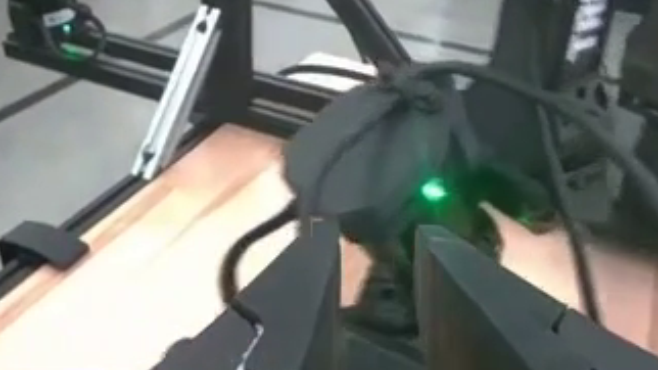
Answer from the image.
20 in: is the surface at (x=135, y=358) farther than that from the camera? Nope.
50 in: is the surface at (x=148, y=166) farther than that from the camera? Nope.
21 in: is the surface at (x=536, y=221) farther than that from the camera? Nope.
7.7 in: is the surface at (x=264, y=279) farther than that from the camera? Nope.
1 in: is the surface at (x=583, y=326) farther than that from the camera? Yep.
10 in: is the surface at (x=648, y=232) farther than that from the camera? Yep.
